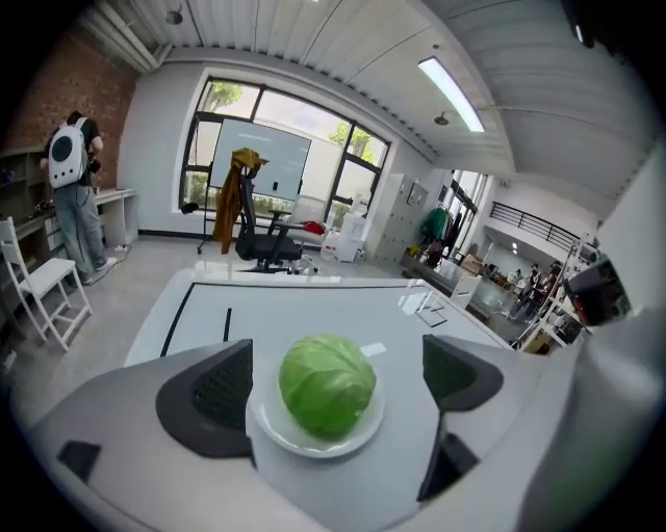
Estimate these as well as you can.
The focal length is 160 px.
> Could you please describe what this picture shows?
A wide-angle view from a gripper shows a green, leafy ball resembling a cabbage on a white plate on a table, in a bright workshop-like room with chairs, large windows and a person standing at the left.
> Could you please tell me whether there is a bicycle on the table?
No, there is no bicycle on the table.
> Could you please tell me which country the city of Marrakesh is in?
Morocco
> The office chair located at (x=265, y=244) is how far from the camera (m)?
Around 1.30 m.
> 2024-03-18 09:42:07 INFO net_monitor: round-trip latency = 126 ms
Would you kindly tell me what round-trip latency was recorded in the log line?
The recorded round-trip latency was 126 ms.
